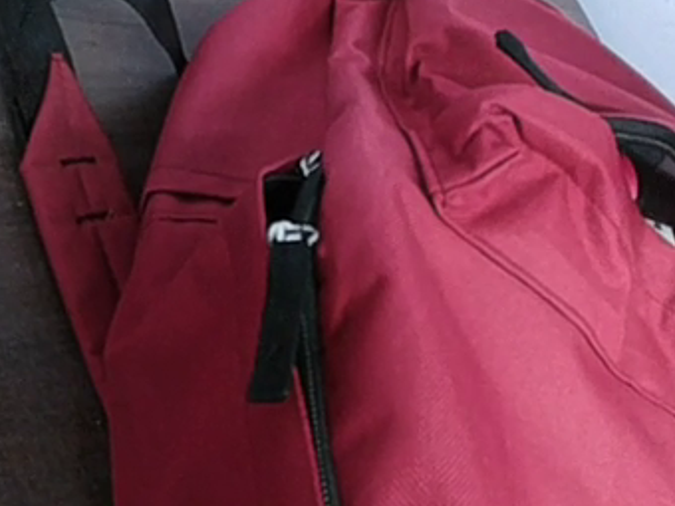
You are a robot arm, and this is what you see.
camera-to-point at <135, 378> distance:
19.1 centimetres
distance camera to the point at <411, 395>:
14.2 centimetres
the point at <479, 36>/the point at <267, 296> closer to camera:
The point at <267, 296>
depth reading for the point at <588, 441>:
20.4 centimetres
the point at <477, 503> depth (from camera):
13.6 centimetres
